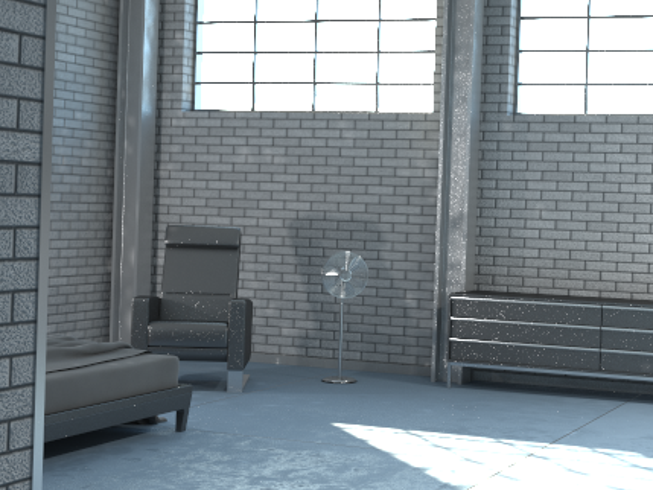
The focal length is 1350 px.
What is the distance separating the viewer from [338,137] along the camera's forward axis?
10.6 m

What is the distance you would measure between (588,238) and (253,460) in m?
3.84

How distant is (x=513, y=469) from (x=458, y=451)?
1.73 feet

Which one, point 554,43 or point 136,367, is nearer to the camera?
point 136,367

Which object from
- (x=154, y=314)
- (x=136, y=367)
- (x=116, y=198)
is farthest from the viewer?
(x=116, y=198)

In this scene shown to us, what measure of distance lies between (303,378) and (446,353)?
43.7 inches

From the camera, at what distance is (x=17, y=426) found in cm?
313

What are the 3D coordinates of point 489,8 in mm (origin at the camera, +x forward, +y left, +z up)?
(10037, -1221, 1776)

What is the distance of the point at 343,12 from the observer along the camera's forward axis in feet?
35.4

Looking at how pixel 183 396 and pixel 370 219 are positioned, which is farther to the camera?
pixel 370 219

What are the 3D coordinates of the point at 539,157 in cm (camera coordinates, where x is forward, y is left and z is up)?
(989, -158, 65)

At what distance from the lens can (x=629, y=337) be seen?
909 centimetres

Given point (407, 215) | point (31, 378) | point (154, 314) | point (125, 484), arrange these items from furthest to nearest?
1. point (407, 215)
2. point (154, 314)
3. point (125, 484)
4. point (31, 378)

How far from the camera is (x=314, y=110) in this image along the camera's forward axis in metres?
10.9

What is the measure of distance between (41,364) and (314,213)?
7.55m

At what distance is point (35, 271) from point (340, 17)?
7894mm

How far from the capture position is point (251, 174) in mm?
10930

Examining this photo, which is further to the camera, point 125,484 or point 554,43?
point 554,43

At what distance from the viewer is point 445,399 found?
909 centimetres

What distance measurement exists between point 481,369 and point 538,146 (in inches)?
67.8

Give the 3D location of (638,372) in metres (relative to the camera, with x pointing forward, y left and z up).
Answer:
(9.07, -2.13, -0.87)

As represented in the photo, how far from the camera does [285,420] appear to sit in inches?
318

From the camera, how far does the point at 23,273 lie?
312cm
